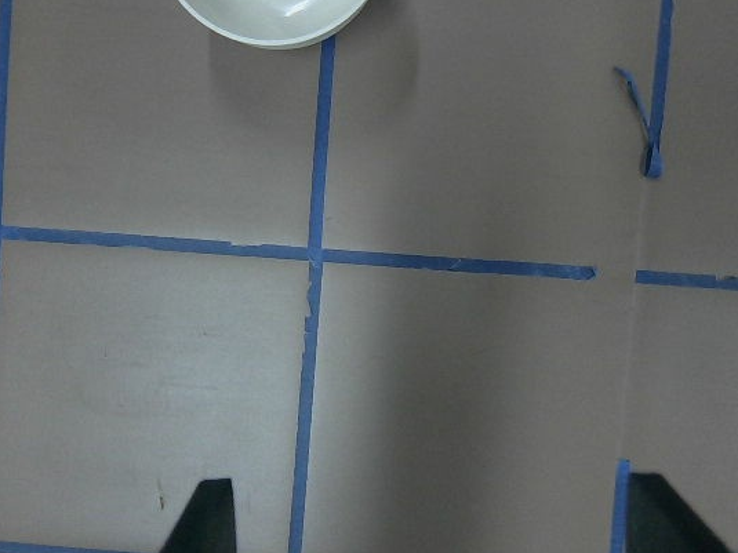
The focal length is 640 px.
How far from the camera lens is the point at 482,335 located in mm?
474

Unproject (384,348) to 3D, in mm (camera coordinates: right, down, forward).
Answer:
(11, 53, 477)

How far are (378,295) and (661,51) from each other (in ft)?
0.90

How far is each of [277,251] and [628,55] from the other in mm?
295

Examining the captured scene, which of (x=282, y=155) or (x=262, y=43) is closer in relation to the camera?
(x=262, y=43)

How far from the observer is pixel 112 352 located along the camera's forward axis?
481 mm

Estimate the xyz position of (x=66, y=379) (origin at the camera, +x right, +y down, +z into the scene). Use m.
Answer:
(-0.226, 0.077, 0.483)

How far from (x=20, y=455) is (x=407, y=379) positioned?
29.7cm

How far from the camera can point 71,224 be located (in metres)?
0.48

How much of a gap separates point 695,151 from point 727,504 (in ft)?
0.87

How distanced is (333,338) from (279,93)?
18.6 centimetres

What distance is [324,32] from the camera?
0.40m

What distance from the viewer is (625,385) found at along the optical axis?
47.4 centimetres

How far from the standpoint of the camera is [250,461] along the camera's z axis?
48.4 cm

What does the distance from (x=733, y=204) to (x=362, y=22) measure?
304 millimetres

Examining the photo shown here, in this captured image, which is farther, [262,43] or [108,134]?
[108,134]

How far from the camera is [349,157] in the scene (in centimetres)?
46.8

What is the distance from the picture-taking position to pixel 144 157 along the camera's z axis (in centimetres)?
47.1

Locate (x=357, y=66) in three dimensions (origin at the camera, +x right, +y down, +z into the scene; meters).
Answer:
(-0.008, -0.154, 0.464)

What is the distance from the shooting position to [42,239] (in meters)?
0.48

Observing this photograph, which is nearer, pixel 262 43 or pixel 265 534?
pixel 262 43
